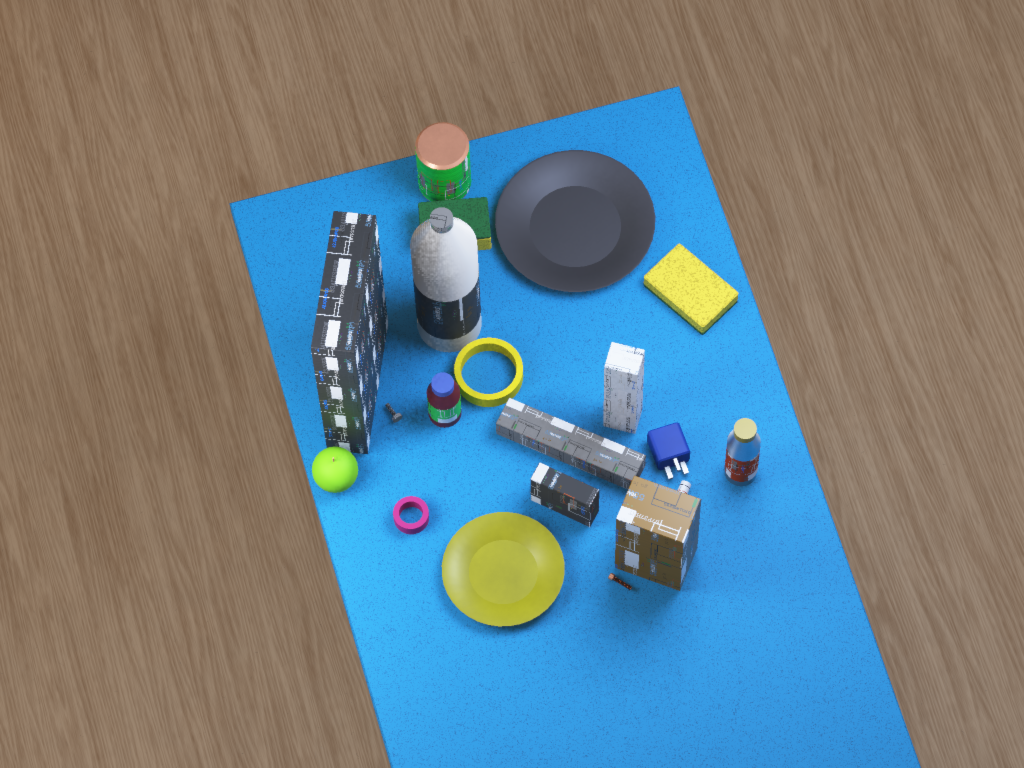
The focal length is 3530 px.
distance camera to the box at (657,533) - 4.51 m.
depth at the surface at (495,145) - 4.94 m.
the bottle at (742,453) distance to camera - 4.62 m.
